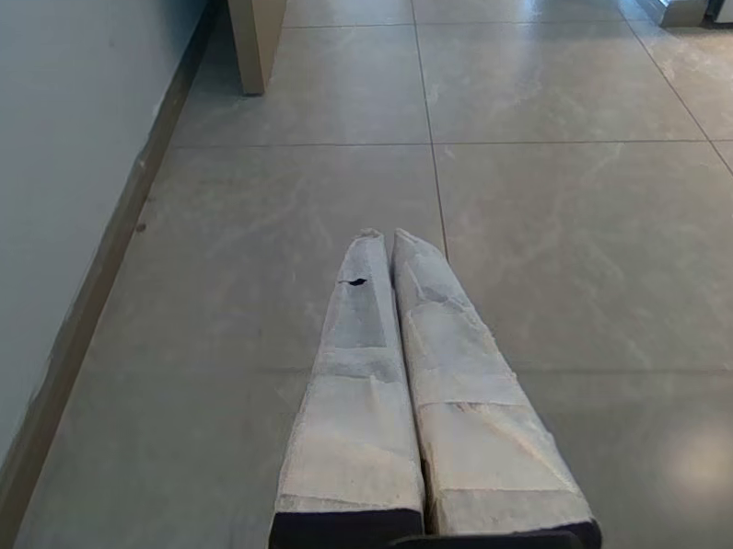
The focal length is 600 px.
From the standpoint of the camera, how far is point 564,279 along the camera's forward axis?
1.044 metres

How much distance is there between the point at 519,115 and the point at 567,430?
2.680 ft

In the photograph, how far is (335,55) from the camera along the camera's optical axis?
5.325 ft

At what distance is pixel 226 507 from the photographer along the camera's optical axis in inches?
29.84

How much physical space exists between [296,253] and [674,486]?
677 mm

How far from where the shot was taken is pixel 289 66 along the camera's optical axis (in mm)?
1584

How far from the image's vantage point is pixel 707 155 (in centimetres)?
129.5

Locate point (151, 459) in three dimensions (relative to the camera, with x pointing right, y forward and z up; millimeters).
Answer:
(-294, 801, -253)

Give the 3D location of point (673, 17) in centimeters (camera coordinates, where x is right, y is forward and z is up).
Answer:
(84.6, 171.5, 71.1)

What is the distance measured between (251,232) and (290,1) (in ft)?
3.577

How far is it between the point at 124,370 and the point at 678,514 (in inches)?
30.96

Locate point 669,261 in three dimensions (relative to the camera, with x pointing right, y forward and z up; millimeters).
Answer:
(525, 1077, 22)

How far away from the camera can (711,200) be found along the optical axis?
1197 mm

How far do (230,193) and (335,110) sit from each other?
1.221ft

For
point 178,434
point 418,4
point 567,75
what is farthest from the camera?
point 418,4

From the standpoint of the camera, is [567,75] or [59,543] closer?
[59,543]

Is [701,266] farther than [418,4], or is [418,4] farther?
[418,4]

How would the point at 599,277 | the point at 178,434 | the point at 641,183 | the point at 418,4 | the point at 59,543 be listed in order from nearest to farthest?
1. the point at 59,543
2. the point at 178,434
3. the point at 599,277
4. the point at 641,183
5. the point at 418,4

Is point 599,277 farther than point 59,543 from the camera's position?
Yes

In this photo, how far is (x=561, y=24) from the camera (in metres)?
1.745

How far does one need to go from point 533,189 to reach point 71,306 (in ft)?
2.859

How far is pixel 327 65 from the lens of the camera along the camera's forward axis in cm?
158.2

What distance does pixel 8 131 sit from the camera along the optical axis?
2.415 feet
